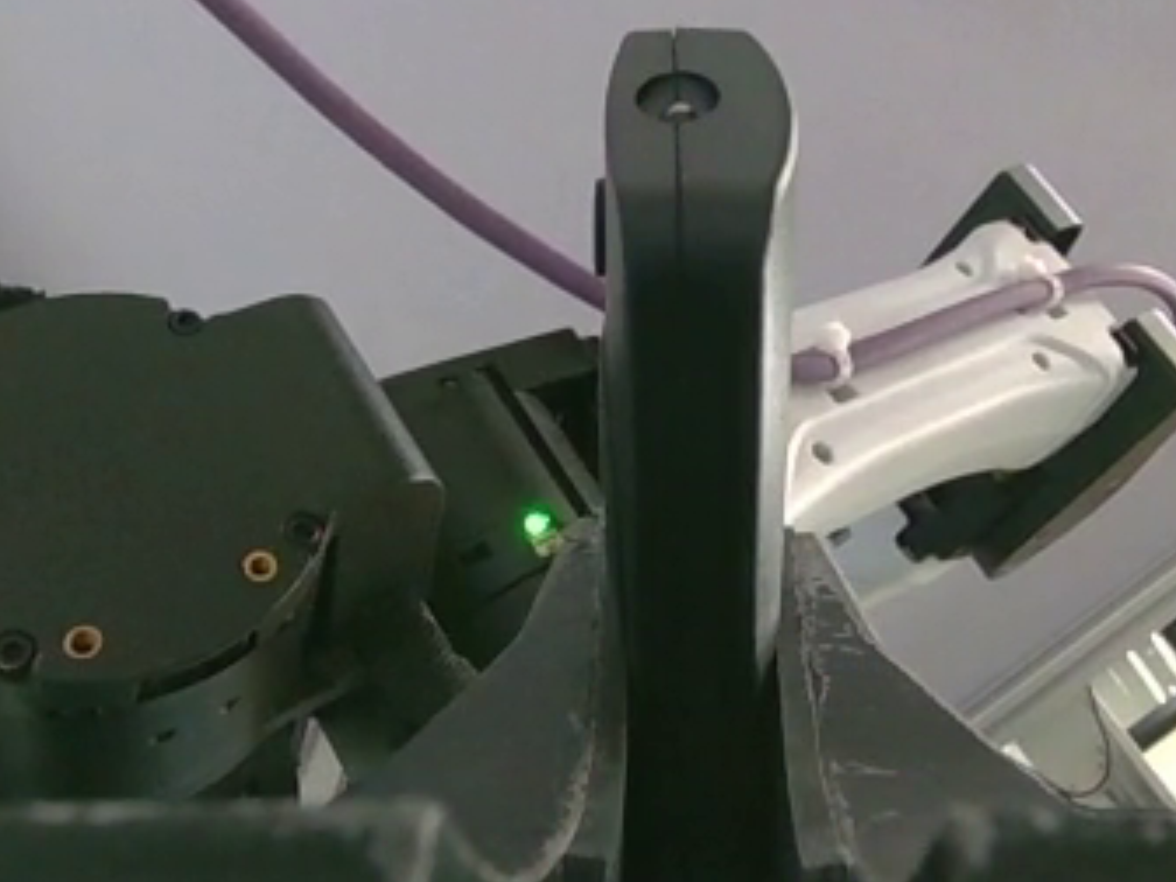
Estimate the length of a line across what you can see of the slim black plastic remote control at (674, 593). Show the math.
Actual size ~ 1.2 cm
Edge pixels: (614, 592), (778, 597)
Size in pixels = sqrt((778 - 614)**2 + (597 - 592)**2) = 164 px
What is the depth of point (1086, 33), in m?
0.892
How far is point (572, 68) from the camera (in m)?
0.847
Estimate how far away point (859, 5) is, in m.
0.867
